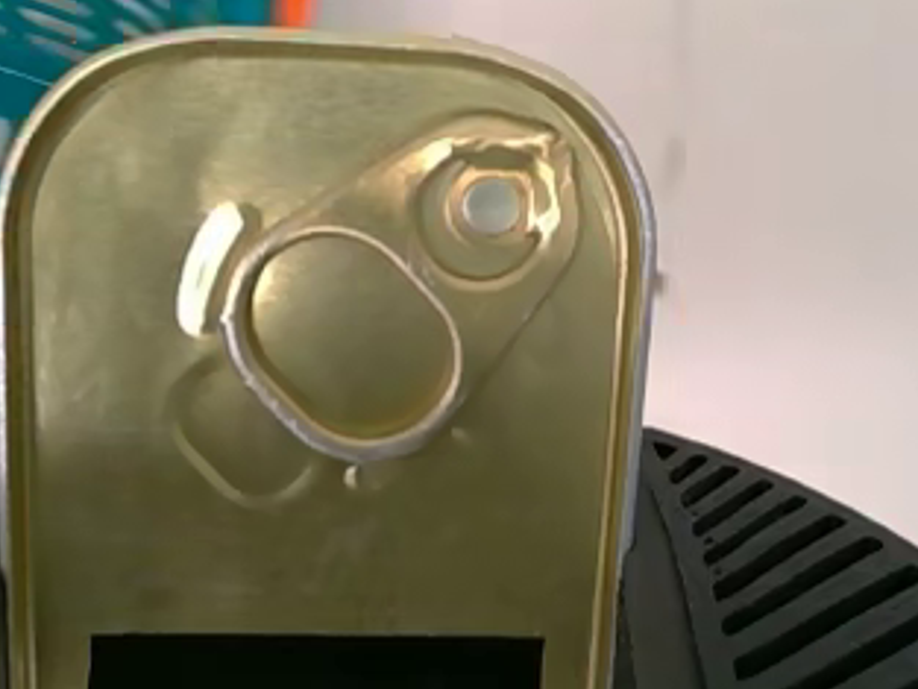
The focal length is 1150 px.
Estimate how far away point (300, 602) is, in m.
0.103
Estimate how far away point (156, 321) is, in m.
0.100
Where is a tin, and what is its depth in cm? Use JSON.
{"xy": [324, 282], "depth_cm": 10.0}
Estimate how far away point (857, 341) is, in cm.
33.5
